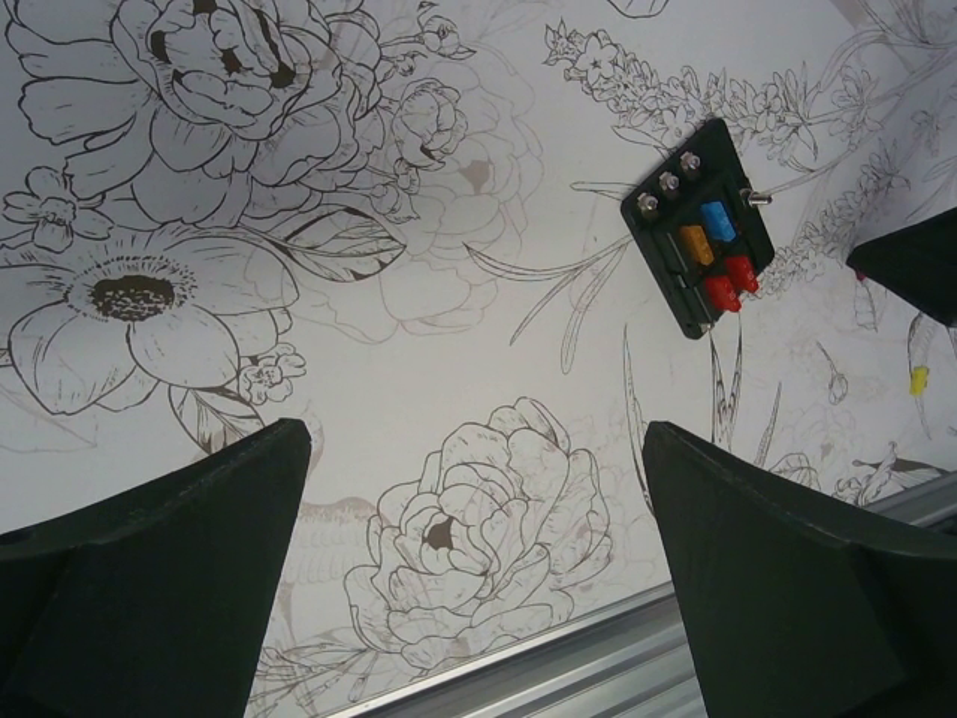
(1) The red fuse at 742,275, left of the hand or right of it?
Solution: right
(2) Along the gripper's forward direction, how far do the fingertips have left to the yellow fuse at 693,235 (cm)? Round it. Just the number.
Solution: 12
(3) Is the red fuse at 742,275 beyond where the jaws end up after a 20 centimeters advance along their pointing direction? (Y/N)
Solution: N
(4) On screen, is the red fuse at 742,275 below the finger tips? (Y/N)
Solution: N
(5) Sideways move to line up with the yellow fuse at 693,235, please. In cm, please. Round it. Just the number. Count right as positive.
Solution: +10
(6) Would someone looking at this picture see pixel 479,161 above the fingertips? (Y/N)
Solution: Y
